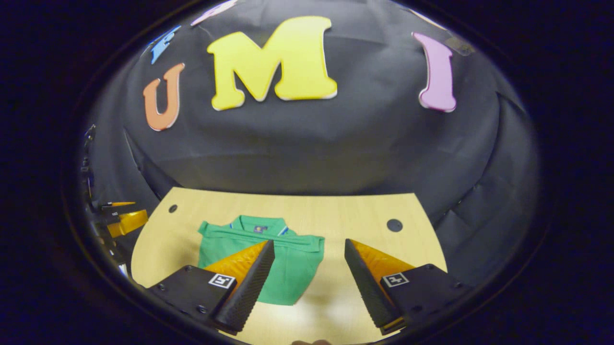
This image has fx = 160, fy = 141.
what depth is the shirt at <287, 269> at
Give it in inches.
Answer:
12.1 in.
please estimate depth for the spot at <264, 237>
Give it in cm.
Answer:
38.4 cm.
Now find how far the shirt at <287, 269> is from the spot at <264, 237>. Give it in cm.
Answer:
12.1 cm.
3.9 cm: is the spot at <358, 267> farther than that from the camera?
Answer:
Yes.
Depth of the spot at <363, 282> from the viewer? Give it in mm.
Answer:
79 mm.
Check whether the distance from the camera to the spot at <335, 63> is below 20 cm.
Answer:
No.
